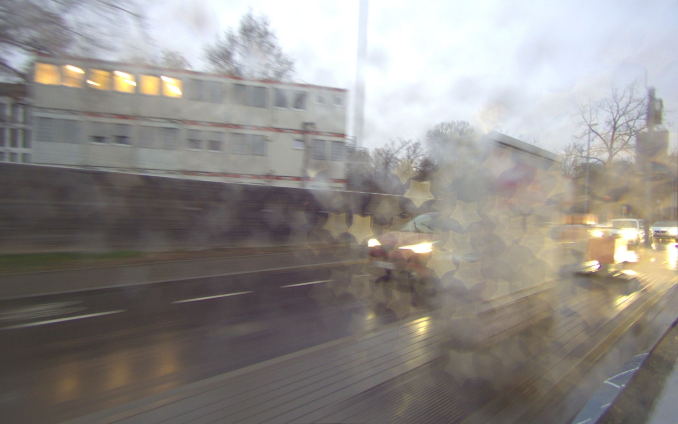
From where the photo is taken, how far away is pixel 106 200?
8970 millimetres

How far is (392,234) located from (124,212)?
701 centimetres

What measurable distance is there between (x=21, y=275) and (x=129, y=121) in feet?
49.5

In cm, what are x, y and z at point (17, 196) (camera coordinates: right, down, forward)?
(-708, -24, 783)

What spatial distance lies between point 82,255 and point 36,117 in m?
14.8

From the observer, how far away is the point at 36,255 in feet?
26.0

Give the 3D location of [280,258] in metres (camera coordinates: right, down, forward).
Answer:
(-1.50, 1.35, 9.65)

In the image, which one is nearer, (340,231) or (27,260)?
(27,260)

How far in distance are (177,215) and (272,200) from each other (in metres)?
3.20

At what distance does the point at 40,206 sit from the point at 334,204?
898 cm

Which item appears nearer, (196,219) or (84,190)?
(84,190)

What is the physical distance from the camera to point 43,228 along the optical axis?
8163mm

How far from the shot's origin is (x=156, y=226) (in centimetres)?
976

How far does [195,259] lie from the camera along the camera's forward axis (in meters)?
8.87

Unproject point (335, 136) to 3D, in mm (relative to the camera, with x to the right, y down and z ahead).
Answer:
(45, -4354, 22178)

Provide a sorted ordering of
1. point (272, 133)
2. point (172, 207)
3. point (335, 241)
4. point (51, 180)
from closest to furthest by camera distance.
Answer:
point (51, 180) < point (172, 207) < point (335, 241) < point (272, 133)

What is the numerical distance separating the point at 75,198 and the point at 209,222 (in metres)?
3.40

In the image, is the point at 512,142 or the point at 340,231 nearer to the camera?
the point at 340,231

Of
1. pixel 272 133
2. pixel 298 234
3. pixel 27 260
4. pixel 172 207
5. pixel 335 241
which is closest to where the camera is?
pixel 27 260

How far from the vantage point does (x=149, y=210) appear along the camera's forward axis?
9.64 metres

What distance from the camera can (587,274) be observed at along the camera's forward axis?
7.45m

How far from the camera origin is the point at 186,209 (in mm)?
10304

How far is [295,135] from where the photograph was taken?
21559 millimetres
